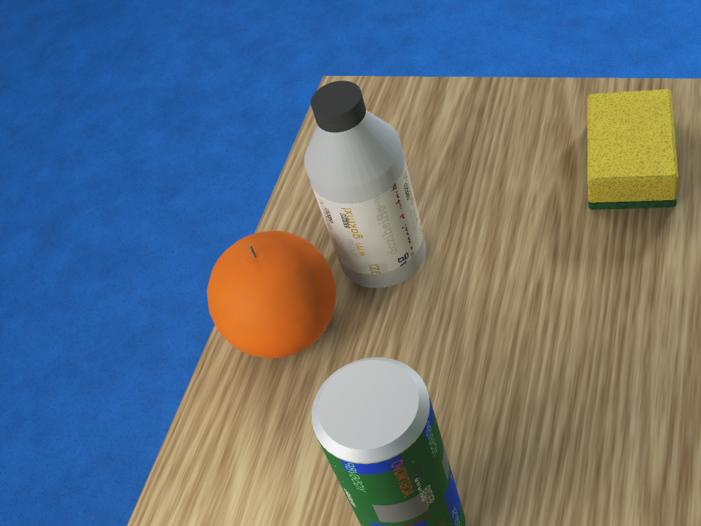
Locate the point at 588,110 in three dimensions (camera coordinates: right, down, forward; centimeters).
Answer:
(16.5, -10.6, 63.5)

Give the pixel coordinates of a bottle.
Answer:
(363, 189)

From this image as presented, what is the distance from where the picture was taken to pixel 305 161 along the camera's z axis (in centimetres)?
55.9

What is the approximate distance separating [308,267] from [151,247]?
1.12 meters

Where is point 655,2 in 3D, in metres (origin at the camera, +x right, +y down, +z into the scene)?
(0.581, -0.496, 1.741)

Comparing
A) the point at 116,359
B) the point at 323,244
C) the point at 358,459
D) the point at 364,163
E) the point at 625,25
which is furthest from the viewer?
the point at 625,25

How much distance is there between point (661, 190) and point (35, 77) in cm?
176.0

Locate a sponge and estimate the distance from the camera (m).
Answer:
(631,150), 0.601 m

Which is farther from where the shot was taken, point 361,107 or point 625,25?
point 625,25

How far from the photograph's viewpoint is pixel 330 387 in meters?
0.41

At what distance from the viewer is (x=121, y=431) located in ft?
4.53

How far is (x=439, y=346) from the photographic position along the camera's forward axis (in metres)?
0.57

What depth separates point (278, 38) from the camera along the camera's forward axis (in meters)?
1.94

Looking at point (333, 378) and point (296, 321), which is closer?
point (333, 378)

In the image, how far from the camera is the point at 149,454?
1344mm

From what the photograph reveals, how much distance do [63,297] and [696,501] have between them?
1306 mm

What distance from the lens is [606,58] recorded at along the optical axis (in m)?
1.67

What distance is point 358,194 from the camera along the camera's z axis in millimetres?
544

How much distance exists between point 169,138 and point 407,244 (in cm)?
129.7
